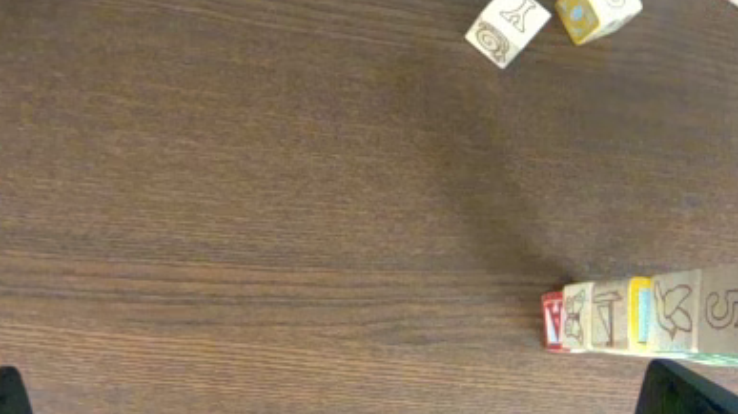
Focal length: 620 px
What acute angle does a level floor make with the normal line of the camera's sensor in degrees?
74

